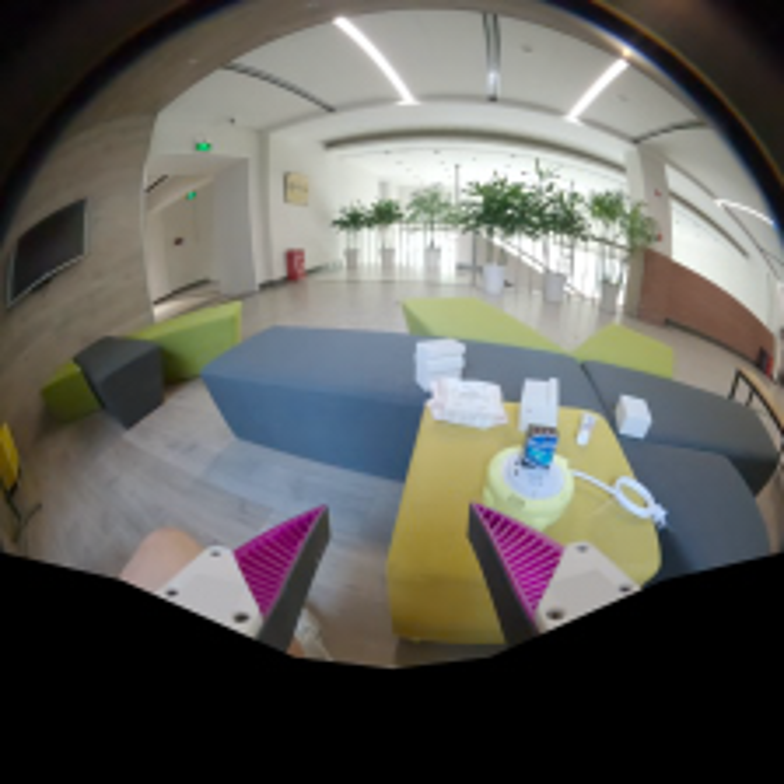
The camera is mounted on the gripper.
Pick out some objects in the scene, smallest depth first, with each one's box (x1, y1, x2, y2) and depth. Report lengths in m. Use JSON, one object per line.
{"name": "yellow ottoman", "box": [388, 402, 662, 644], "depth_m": 0.314}
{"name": "white box", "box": [518, 378, 560, 434], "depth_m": 0.503}
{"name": "white box", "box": [616, 396, 651, 438], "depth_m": 0.555}
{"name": "white tissue pack", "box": [427, 378, 508, 430], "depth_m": 0.557}
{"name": "green bench", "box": [402, 298, 676, 378], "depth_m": 1.372}
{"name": "green bench", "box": [42, 301, 242, 424], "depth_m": 1.557}
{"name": "potted green plant", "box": [588, 189, 626, 312], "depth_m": 2.784}
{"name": "potted green plant", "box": [546, 189, 592, 301], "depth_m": 3.080}
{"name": "potted green plant", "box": [458, 175, 518, 294], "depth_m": 3.283}
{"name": "red fire extinguisher box", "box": [287, 248, 304, 280], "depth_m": 4.820}
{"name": "potted green plant", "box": [406, 186, 452, 262], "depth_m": 5.283}
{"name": "potted green plant", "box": [368, 200, 402, 262], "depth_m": 5.479}
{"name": "potted green plant", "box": [332, 203, 368, 270], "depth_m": 5.653}

